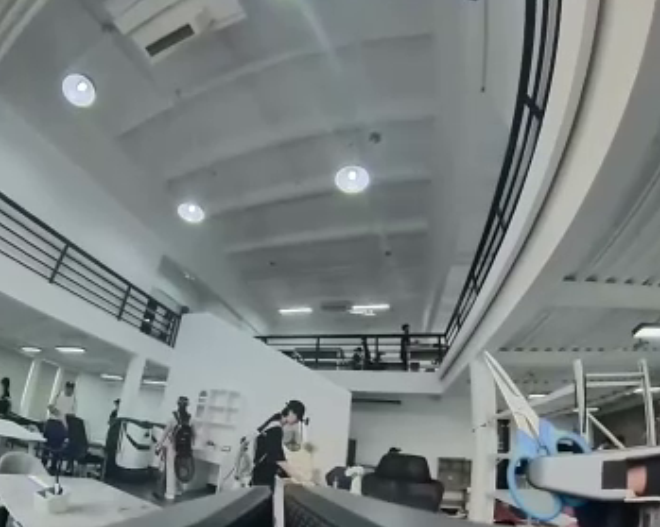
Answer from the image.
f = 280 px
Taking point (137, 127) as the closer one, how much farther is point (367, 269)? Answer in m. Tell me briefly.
Something like 3.6 metres.
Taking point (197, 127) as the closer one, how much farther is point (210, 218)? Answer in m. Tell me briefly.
Something like 1.8 metres.
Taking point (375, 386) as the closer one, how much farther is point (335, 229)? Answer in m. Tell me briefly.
Something like 1.6 metres.
